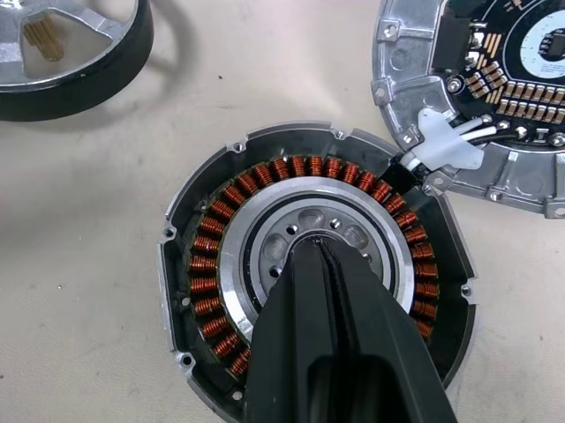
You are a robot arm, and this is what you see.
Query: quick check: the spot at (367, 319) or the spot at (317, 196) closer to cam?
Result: the spot at (367, 319)
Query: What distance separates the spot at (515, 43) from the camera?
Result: approximately 3.5 inches
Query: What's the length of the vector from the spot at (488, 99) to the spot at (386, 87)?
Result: approximately 1.1 inches
